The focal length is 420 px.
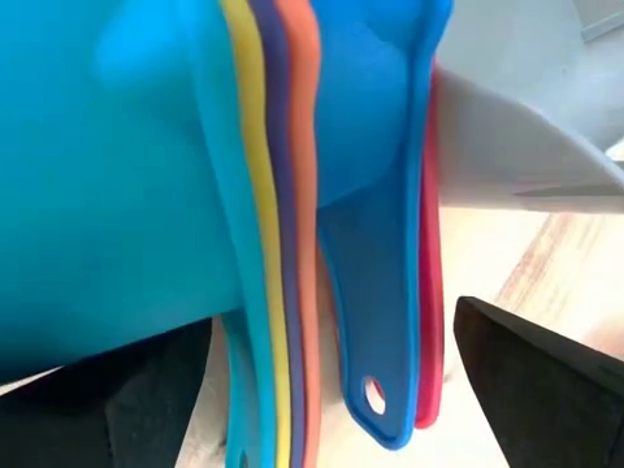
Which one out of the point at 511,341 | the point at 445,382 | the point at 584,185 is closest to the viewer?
the point at 584,185

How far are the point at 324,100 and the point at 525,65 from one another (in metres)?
0.139

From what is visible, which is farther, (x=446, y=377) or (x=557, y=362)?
(x=446, y=377)

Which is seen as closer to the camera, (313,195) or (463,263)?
(313,195)

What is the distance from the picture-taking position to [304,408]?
84 mm

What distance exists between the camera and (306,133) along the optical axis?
0.057 m

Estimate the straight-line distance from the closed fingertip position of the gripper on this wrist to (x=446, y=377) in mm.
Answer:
64

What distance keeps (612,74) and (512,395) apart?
0.137 meters

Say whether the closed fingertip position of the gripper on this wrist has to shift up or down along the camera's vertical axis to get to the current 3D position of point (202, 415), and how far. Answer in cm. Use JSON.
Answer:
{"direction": "down", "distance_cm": 3.0}

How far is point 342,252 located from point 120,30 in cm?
7.4

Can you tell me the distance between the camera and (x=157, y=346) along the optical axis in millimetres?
75

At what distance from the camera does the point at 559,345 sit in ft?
0.258

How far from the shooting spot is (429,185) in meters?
0.083

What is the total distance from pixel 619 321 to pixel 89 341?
0.205m

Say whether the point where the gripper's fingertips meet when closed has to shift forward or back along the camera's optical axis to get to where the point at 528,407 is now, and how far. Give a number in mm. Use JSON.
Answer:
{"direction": "back", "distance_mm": 30}

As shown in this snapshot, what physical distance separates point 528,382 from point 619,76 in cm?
13.5

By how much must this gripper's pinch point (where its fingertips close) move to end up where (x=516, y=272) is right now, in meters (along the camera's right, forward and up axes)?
(0.072, 0.051, 0.006)

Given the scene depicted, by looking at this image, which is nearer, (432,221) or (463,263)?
(432,221)

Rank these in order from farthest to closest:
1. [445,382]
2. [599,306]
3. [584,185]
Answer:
[599,306] > [445,382] > [584,185]

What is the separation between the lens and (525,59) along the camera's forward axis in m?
0.165

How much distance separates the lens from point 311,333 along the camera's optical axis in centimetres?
7.5

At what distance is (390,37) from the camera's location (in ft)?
0.207

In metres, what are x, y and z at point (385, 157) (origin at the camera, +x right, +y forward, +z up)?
(0.013, 0.075, 0.013)

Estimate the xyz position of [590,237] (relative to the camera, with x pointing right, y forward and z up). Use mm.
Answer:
(115, 177, -1)

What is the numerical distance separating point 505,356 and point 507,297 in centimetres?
8.0

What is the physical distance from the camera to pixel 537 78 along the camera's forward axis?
166 mm

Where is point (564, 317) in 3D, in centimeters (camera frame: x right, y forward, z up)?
(10.0, 17.0, -3.3)
